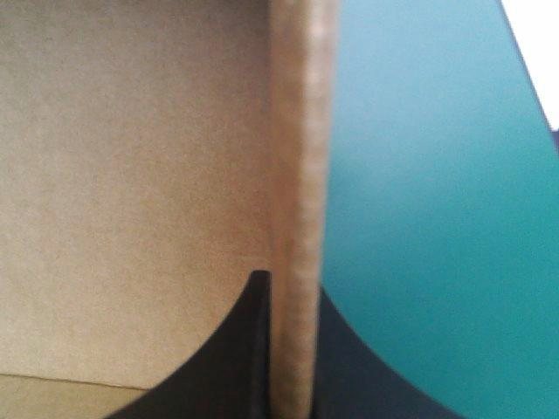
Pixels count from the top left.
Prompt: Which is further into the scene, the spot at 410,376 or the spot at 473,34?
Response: The spot at 410,376

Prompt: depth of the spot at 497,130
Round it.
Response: 20cm

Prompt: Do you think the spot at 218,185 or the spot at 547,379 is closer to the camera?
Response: The spot at 218,185

